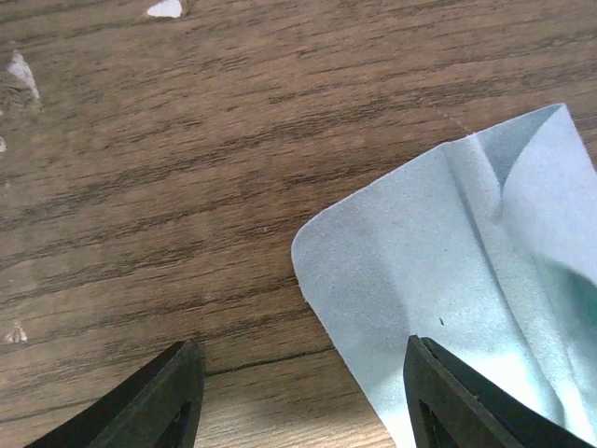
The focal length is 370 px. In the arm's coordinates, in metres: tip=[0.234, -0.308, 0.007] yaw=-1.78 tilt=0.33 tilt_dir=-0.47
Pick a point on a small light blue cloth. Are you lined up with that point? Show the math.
Small light blue cloth: at (465, 249)
Where the gripper would land: (303, 352)
Offset right in the picture ≈ 0.044 m
Offset up in the picture ≈ 0.027 m
Picture right, in the arm's axes = (cos(yaw), sin(yaw)) = (cos(-1.78), sin(-1.78)) = (-0.208, -0.978)
Picture up, in the arm's axes = (-sin(yaw), cos(yaw)) = (0.978, -0.208)
Move = offset right * picture right + offset up * picture up = 0.044 * (-0.208, -0.978) + 0.027 * (0.978, -0.208) = (0.017, -0.049) m
New position = tip + move = (0.234, -0.308) + (0.017, -0.049) = (0.251, -0.357) m
Length of the move = sqrt(0.017^2 + (-0.049)^2) = 0.052 m
Lined up (within 0.02 m)? 0.052 >= 0.02, so no
